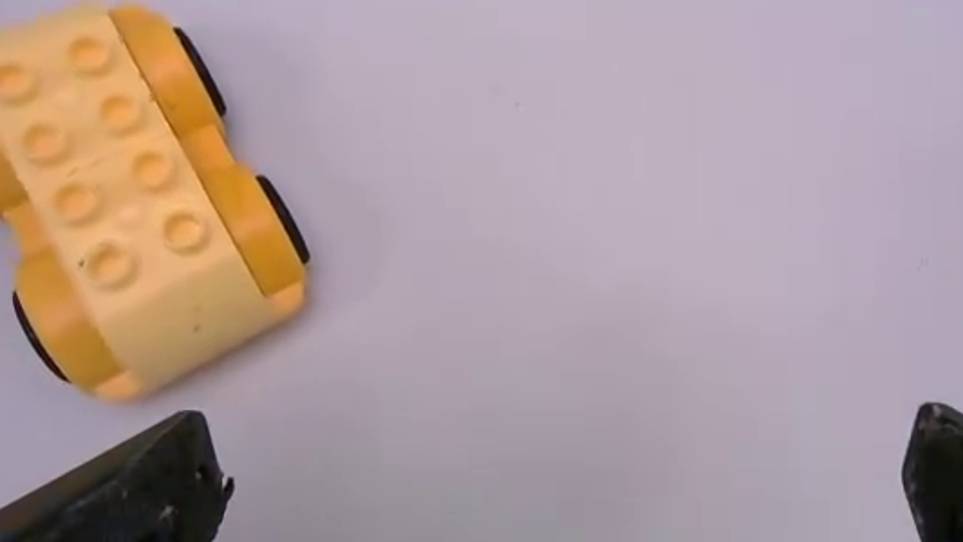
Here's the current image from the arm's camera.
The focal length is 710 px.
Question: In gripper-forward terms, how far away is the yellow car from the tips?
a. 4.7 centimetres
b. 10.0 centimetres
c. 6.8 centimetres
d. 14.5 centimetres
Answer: c

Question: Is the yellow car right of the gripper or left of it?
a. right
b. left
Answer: b

